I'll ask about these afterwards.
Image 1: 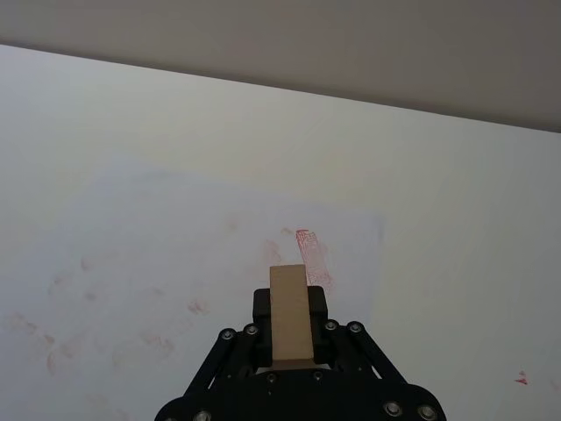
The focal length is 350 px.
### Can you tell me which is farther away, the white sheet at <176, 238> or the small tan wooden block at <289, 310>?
The farther one is the white sheet.

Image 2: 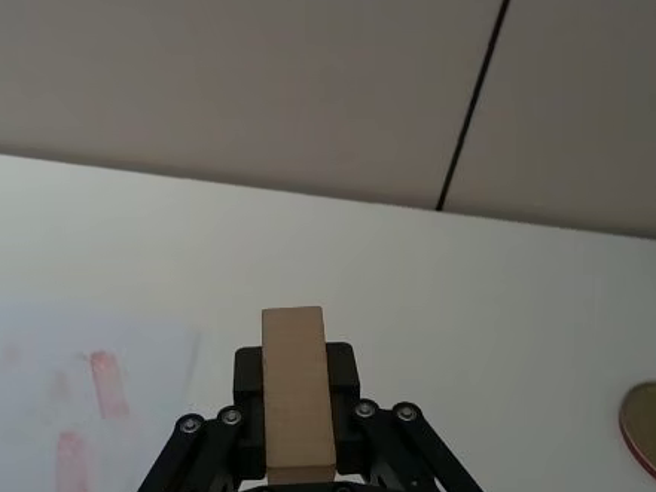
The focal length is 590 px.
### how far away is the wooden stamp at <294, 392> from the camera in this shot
That's 15.4 centimetres.

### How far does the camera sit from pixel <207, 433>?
Looks like 14.4 centimetres.

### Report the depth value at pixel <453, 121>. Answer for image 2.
Its depth is about 39.5 centimetres.

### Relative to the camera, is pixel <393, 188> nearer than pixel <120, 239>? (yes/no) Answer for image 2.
No

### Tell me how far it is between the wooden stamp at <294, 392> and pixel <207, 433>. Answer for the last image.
I'd say 2.5 centimetres.

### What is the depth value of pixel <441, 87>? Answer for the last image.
Depth: 37.8 centimetres.

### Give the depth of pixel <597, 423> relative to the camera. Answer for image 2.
Pixel <597, 423> sits about 32.8 centimetres away.

